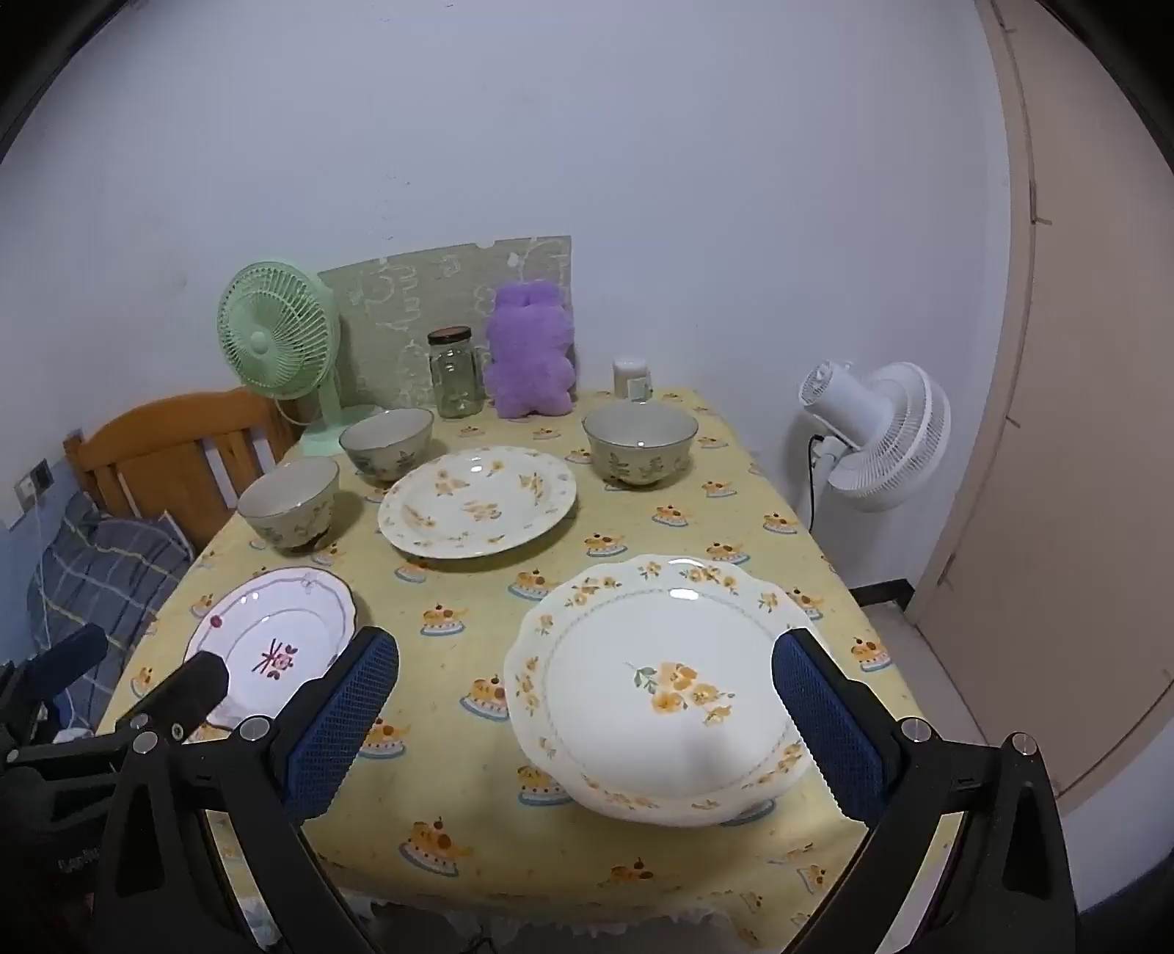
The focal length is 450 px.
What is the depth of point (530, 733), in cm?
23.5
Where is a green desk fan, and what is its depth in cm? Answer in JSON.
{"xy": [279, 332], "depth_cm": 47.6}
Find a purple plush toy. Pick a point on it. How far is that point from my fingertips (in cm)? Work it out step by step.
Where the fingertips would meet: pixel (587, 627), depth ≈ 12.9 cm
Purple plush toy: pixel (527, 329), depth ≈ 64.7 cm
Ahead = object depth - fingertip depth = 64.7 - 12.9 = 51.8 cm
Right of the fingertips ≈ -8.5 cm
Down from the fingertips ≈ -29.8 cm
Distance = √(ahead² + right² + down²) = √(51.8² + (-8.5)² + (-29.8)²) = 60.4 cm
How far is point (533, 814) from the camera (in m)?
0.215
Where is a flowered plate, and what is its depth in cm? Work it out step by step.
Location: (478, 501)
Edge pixels: (378, 523), (575, 482)
Span in the image = √((575 - 378)² + (523 - 482)²) = 201 px
Actual span ≈ 20.4 cm
Depth = focal length · actual span / span in the image = 450 · 20.4 / 201 = 45.7 cm
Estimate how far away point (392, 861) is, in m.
0.181
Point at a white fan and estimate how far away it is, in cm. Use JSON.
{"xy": [886, 422], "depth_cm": 63.4}
